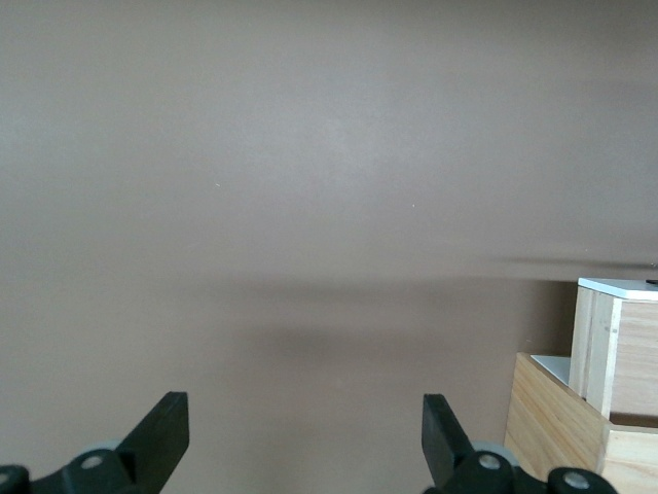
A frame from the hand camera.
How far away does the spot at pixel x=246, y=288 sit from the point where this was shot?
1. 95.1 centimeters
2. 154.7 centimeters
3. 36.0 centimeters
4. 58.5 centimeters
4
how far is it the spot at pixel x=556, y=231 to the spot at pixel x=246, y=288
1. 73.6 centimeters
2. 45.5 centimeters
2
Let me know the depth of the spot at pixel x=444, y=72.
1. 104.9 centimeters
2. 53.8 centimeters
2
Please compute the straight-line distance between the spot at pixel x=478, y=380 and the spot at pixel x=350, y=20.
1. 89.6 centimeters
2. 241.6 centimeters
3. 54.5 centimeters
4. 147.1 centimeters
3
